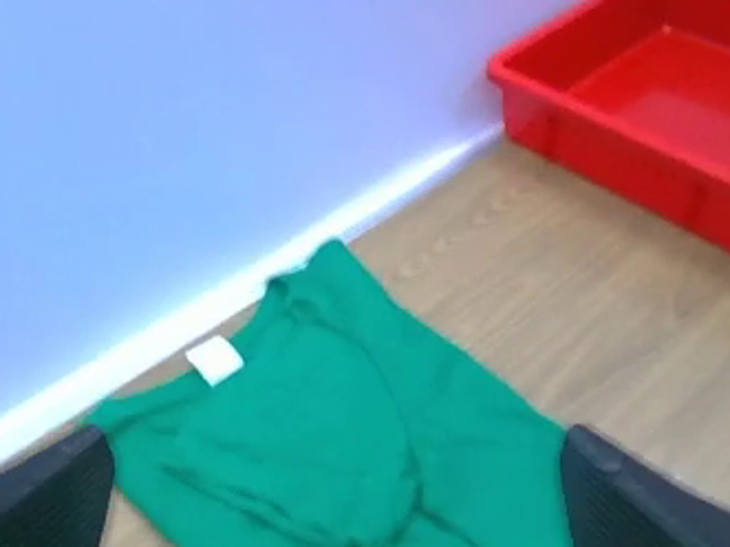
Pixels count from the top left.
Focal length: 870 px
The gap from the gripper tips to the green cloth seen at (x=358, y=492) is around 16.0 in.
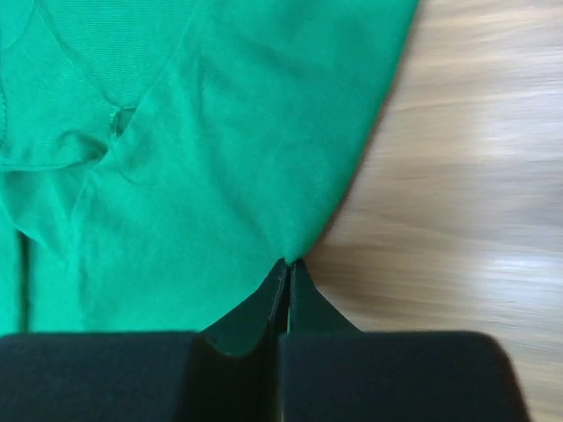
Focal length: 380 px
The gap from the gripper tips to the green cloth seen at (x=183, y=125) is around 2.8 in.
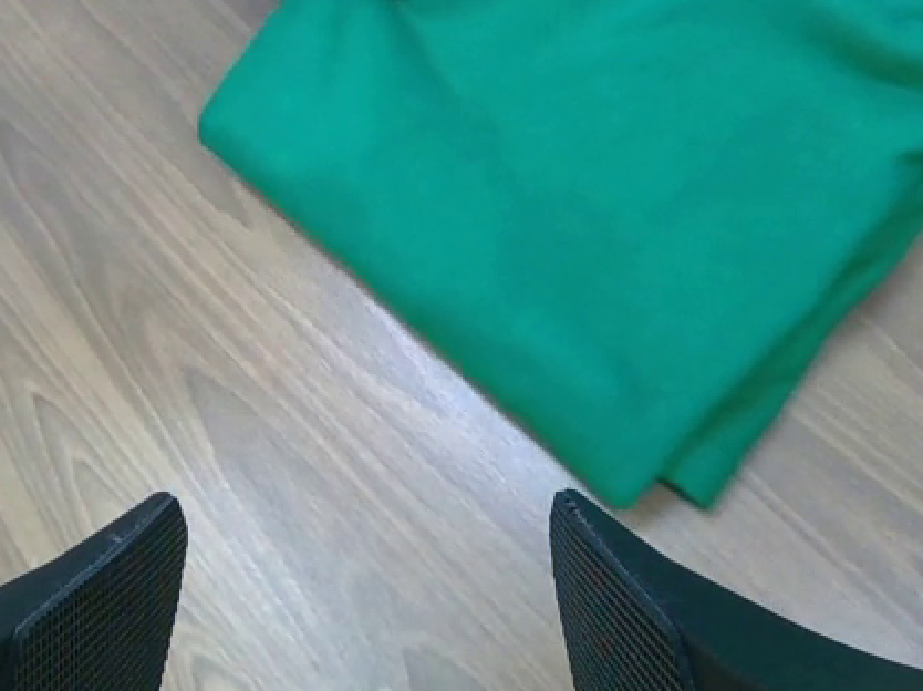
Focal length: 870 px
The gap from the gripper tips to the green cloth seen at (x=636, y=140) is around 9.2 in.
